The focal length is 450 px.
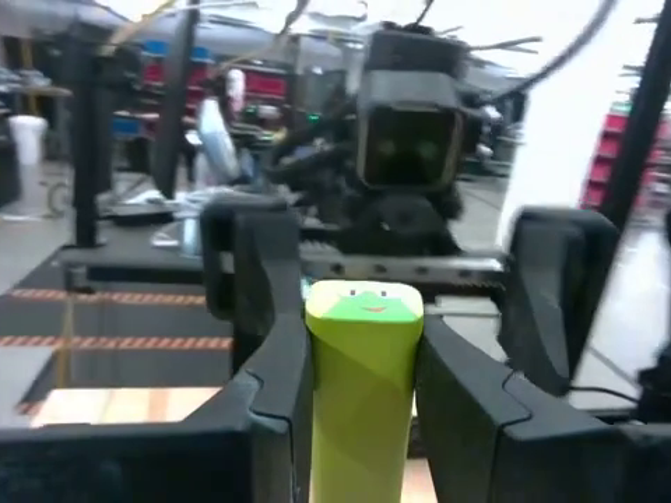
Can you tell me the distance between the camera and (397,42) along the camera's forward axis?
0.24 meters

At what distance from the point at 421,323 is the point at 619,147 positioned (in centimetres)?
62.6

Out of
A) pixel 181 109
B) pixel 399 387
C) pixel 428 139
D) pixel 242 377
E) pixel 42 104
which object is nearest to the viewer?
pixel 242 377

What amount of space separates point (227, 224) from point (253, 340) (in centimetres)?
5.4

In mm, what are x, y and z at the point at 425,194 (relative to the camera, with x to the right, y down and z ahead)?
(43, -27, 220)

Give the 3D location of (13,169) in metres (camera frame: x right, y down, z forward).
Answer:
(-3.064, -0.778, 4.210)

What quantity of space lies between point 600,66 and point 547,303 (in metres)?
3.93

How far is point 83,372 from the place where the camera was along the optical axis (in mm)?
1918

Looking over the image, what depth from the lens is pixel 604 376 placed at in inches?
101.78

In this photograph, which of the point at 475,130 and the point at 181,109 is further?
the point at 181,109

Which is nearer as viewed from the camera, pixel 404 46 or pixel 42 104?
pixel 404 46

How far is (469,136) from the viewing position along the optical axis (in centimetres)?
20.6

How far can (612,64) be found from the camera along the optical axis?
130.05 inches

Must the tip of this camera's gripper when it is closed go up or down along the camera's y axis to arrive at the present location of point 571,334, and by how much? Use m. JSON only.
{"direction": "down", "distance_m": 0.020}

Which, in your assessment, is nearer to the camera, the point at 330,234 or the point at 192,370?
the point at 330,234

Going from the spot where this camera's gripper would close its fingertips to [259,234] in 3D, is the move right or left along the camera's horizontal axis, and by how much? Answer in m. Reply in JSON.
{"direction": "left", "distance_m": 0.040}

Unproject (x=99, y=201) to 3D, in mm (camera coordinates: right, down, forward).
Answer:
(-493, -104, 933)

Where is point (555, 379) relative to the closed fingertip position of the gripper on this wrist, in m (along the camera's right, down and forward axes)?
(0.064, 0.022, 0.038)

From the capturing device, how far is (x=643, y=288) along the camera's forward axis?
393.1cm

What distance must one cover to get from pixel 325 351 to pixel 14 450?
0.06 m

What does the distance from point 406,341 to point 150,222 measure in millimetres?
1102

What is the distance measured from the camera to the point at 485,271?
0.21m

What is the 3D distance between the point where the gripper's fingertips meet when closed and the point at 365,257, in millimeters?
106

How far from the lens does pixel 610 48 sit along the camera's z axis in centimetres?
328.1

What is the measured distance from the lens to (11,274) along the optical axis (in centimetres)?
290.8

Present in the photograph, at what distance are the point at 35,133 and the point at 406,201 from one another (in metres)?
5.22

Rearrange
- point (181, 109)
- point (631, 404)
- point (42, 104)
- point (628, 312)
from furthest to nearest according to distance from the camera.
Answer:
point (42, 104) > point (628, 312) > point (181, 109) > point (631, 404)
